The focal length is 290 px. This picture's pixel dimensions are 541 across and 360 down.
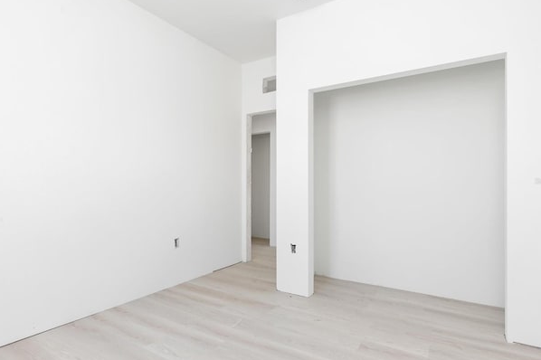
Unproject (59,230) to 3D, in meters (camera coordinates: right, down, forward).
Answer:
(-1.79, 0.43, 2.48)

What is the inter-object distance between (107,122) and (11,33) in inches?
35.5

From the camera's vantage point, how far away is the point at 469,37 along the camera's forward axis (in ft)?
7.42

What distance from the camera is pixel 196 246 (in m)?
3.75

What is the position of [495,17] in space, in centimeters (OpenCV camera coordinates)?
(174, -125, 217)

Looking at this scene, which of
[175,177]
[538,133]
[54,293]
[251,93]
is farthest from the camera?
[251,93]

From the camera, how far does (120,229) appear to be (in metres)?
2.93

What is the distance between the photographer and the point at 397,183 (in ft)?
10.6

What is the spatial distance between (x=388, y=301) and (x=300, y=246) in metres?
1.04

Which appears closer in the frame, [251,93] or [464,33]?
[464,33]

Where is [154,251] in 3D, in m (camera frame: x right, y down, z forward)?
(-1.31, 0.80, 3.25)

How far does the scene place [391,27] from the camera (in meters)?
2.61

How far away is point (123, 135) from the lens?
9.76 feet

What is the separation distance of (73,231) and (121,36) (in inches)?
77.5

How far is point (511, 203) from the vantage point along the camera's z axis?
2110mm

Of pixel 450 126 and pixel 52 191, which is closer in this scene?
pixel 52 191

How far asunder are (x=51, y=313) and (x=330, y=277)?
2895mm

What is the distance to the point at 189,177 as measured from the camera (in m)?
3.68

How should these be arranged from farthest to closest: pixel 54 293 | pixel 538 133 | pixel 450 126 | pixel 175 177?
pixel 175 177
pixel 450 126
pixel 54 293
pixel 538 133

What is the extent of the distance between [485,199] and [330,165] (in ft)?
5.49

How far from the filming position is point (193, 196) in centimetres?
372

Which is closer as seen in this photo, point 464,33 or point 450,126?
point 464,33

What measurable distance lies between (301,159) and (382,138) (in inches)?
41.0
